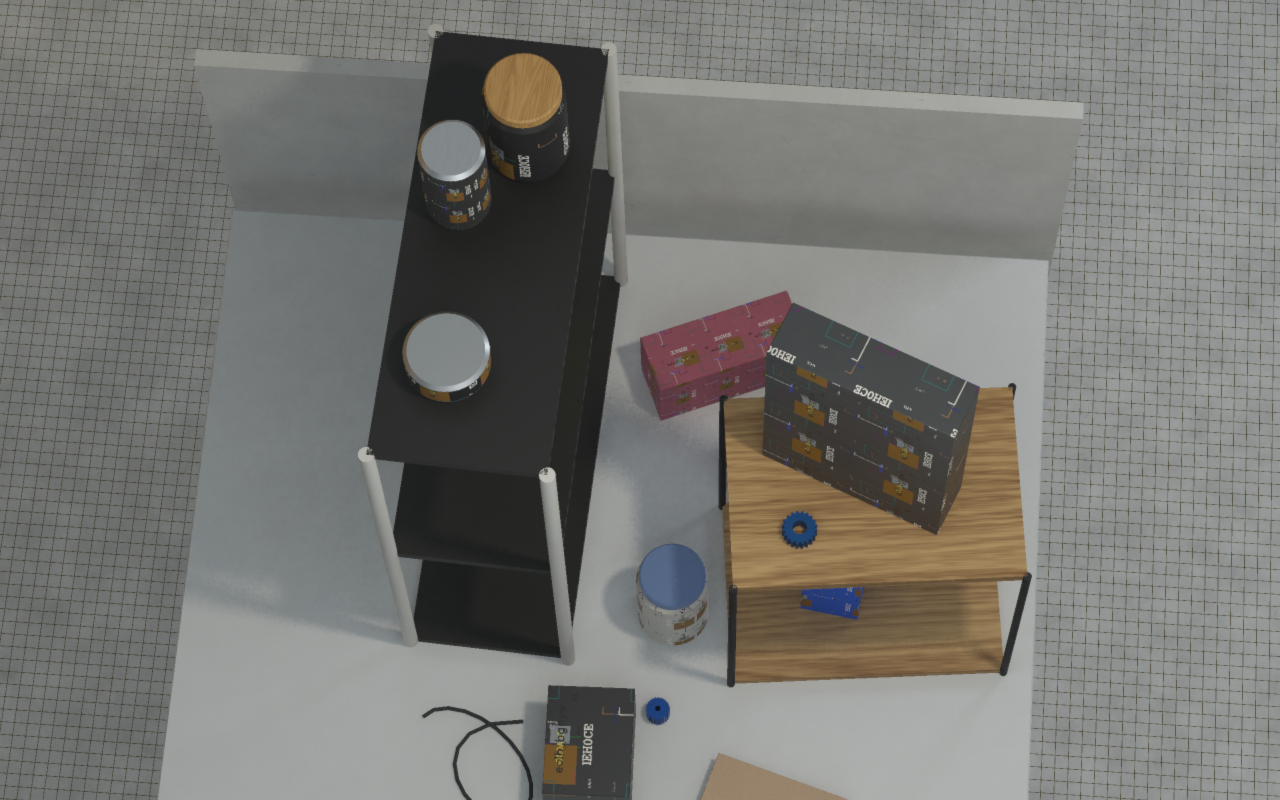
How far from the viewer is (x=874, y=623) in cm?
408.9

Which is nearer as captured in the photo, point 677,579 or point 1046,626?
point 677,579

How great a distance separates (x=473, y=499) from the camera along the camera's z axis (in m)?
3.845

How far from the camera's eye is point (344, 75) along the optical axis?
4.036m

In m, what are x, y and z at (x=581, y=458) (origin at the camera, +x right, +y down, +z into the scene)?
(-0.067, 0.067, 4.170)

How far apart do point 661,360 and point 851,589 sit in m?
0.349

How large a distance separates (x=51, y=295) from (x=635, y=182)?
3.971 feet

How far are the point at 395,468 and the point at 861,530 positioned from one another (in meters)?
0.644

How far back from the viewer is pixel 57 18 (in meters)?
5.283

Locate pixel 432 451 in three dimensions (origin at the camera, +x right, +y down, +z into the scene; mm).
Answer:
(-202, 50, 3556)

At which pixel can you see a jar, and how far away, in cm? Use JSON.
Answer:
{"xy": [672, 594], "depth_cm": 397.7}

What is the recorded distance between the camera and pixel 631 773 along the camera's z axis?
398.5 centimetres

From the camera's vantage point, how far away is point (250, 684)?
13.411 feet

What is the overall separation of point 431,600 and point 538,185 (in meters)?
0.644

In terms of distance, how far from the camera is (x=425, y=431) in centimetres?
356.4

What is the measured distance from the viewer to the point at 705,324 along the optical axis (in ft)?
13.575

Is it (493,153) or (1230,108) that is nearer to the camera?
(493,153)
